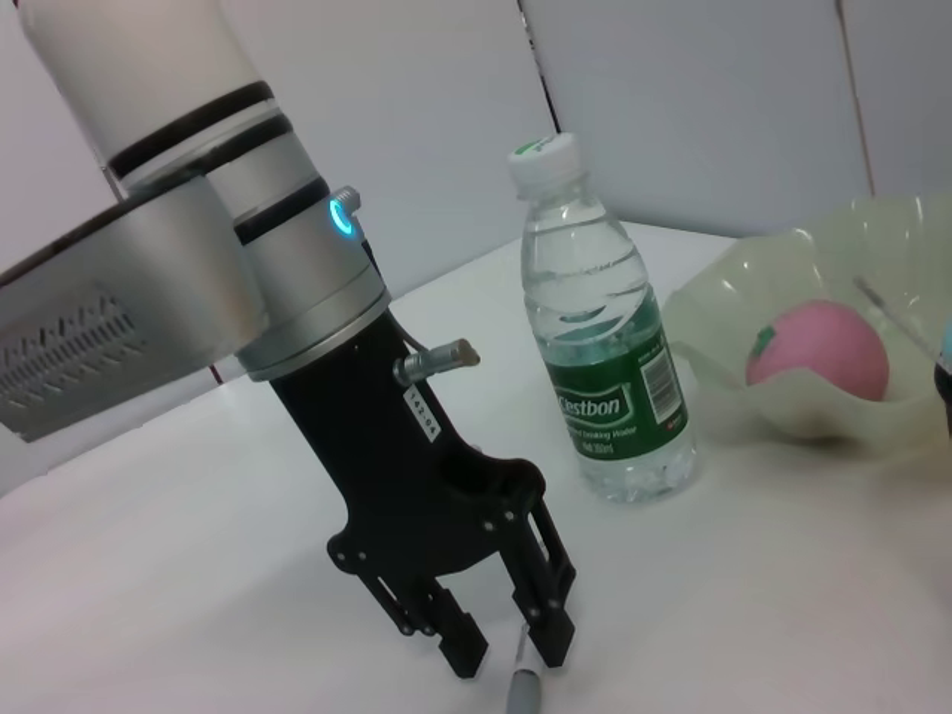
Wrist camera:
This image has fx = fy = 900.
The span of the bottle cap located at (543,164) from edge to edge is 22 millimeters.
